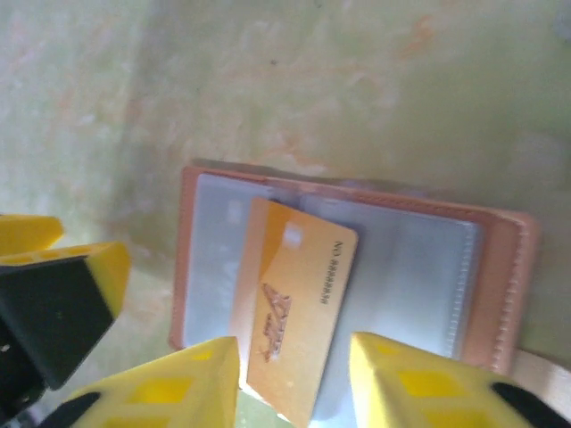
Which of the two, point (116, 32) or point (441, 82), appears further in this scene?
point (116, 32)

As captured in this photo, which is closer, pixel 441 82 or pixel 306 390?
pixel 441 82

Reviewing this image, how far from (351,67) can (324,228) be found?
0.212ft

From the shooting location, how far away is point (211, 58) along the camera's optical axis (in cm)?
18.4

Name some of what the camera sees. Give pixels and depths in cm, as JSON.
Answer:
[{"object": "tan card holder", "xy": [508, 294], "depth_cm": 10.6}]

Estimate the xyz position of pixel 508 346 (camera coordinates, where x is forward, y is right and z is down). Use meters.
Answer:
(0.106, 0.068, 0.041)

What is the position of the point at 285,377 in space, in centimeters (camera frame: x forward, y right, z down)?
(15.1, -0.1, 7.1)

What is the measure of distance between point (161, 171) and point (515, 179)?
181mm

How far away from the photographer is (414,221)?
12.3 cm

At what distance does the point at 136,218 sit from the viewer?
0.228m

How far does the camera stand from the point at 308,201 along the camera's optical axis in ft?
0.478

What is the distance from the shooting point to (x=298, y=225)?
0.470ft

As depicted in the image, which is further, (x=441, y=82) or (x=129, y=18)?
(x=129, y=18)

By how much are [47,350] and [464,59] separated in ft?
0.631

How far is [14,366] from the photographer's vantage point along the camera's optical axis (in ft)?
0.449

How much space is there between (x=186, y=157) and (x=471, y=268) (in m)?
0.154

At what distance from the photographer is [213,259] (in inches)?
6.90

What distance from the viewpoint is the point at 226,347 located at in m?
0.082
